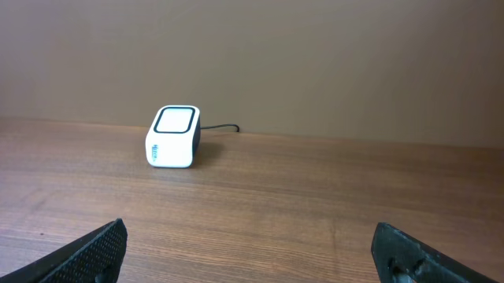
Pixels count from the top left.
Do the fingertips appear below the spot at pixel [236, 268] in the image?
No.

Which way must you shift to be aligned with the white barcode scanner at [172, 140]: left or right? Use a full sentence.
The lateral correction needed for the white barcode scanner at [172, 140] is to the left.

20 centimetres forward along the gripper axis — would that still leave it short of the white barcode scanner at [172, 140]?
Yes.

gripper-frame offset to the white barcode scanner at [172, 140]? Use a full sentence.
It's 14.7 centimetres to the left, 12.6 centimetres down and 36.1 centimetres forward.

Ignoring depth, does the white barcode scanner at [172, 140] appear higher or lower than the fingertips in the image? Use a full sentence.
The white barcode scanner at [172, 140] is higher in the image.

